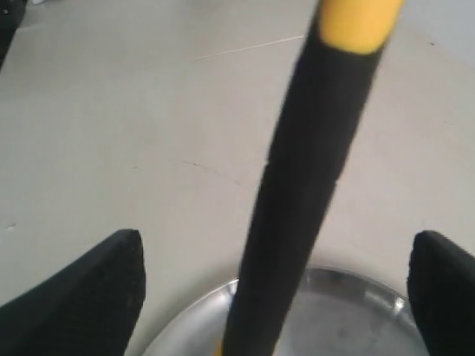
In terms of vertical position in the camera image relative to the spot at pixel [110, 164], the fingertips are further down.
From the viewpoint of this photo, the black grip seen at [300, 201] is 0.079 metres away.
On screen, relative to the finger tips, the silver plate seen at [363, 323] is lower.
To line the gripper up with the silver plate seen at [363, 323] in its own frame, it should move 0.074 metres right and 0.191 metres down.
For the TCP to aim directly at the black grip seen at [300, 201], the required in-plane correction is 0.005 metres right and 0.034 metres up.
